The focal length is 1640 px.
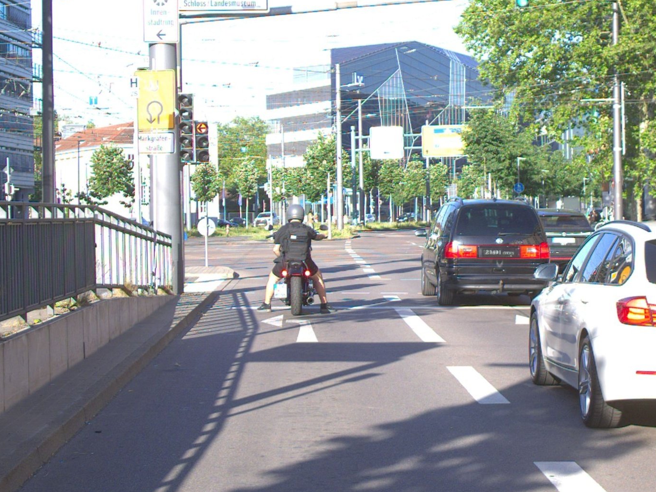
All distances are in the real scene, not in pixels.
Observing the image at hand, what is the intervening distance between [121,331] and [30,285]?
4.33 meters

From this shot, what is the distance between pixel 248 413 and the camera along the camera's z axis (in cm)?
1256

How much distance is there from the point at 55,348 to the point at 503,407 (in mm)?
3539

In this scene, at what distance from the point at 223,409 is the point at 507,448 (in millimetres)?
2936

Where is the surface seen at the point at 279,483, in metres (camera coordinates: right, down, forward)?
(-0.27, 1.33, 9.25)

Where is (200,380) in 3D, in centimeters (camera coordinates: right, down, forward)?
(-116, 121, 1487)

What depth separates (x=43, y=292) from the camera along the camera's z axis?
13033 millimetres

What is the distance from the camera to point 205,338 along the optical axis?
1970 cm

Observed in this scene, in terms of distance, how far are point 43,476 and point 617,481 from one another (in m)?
3.26

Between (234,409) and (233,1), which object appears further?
(233,1)

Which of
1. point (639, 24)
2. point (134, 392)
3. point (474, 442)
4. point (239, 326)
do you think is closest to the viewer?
point (474, 442)

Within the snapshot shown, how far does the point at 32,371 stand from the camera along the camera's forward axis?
11.7m

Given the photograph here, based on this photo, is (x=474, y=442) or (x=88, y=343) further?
(x=88, y=343)

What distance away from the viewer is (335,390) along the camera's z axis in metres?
14.0

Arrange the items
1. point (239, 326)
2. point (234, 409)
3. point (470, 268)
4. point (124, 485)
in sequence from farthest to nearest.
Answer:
point (470, 268) > point (239, 326) > point (234, 409) > point (124, 485)

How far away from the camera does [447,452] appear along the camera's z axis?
1067 cm

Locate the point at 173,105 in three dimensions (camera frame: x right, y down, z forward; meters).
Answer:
(-2.26, -2.04, 23.88)

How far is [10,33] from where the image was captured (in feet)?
121

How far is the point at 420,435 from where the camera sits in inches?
446

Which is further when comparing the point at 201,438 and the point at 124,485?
the point at 201,438

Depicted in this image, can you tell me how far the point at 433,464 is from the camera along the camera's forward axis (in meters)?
10.1

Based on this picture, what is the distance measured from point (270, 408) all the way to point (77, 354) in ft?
6.26

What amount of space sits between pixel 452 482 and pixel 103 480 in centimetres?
200
